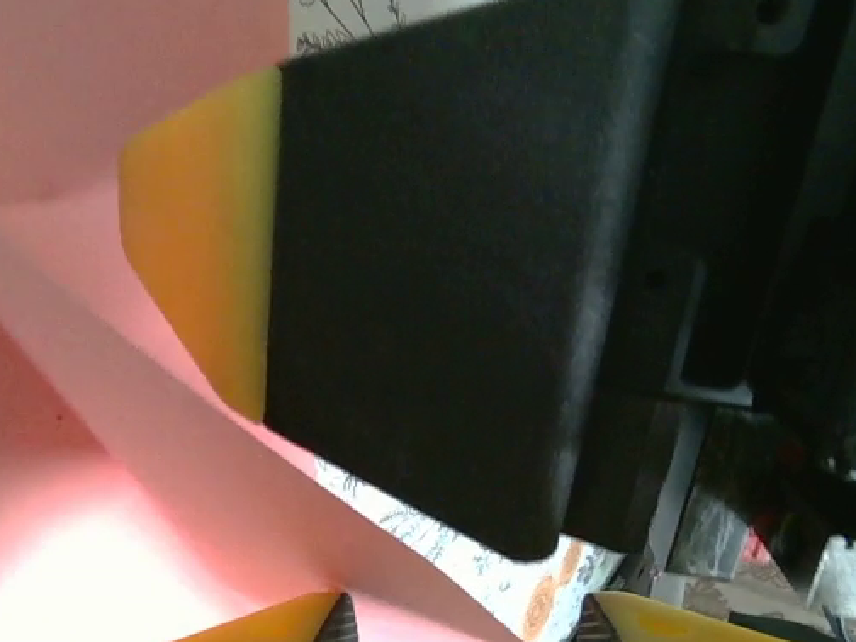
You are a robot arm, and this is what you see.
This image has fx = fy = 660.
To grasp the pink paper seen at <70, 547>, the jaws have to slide left.
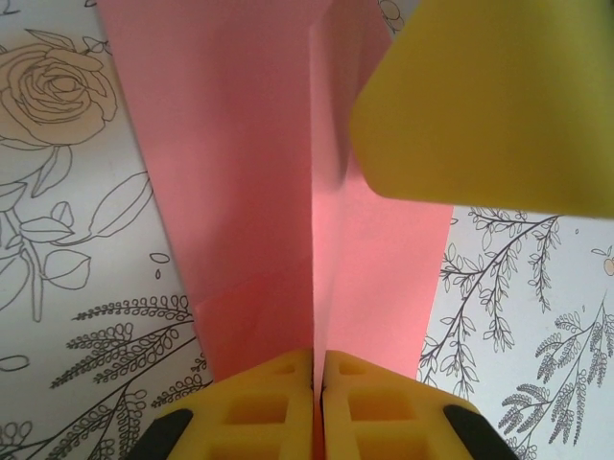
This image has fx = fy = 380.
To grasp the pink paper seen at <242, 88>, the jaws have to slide left.
